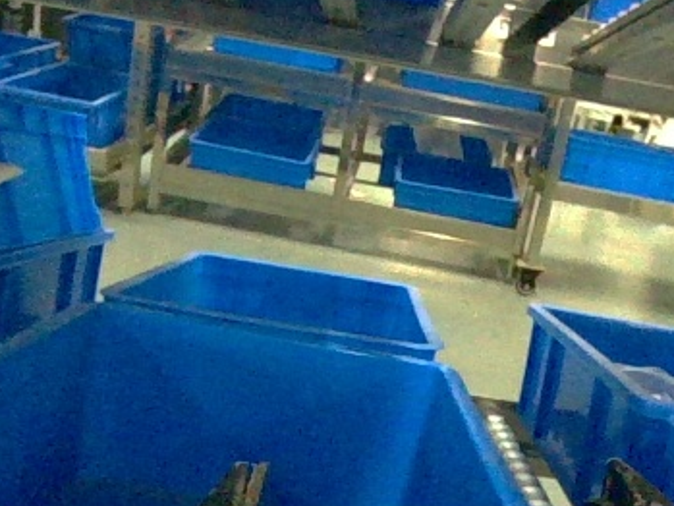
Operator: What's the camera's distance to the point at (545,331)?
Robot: 982 millimeters
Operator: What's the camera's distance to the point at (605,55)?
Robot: 864 millimeters
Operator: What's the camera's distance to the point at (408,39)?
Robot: 959 millimeters
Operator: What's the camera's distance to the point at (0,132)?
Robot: 826 millimeters
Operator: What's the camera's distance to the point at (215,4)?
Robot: 963 millimeters
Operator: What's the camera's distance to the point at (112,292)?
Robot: 733 millimeters
